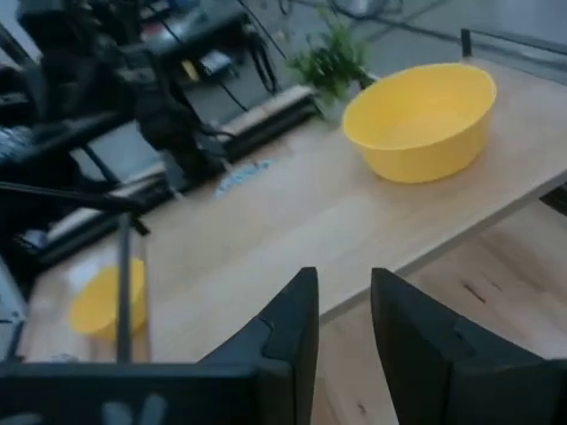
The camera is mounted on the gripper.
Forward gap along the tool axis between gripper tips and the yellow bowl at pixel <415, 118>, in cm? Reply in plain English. The fingertips would draw even with the yellow bowl at pixel <415, 118> after a forward move of 27.5 cm.
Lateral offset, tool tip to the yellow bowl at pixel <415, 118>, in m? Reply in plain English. The off-center distance of the yellow bowl at pixel <415, 118> from the gripper centerline is 0.090 m to the right.
